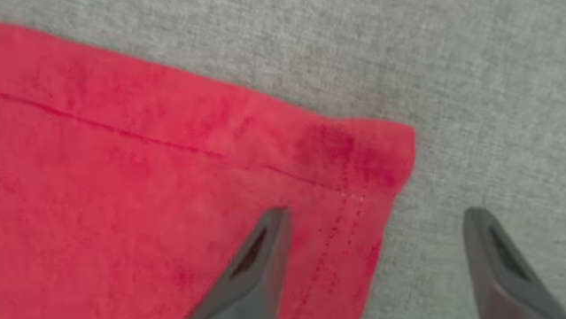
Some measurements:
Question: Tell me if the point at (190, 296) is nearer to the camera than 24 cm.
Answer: Yep

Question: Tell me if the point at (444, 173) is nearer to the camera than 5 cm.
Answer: Nope

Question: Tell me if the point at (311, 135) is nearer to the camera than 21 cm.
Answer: Yep

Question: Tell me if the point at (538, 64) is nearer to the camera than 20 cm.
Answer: Yep

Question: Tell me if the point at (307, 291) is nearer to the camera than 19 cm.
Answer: Yep

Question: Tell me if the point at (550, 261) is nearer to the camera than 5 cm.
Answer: Nope

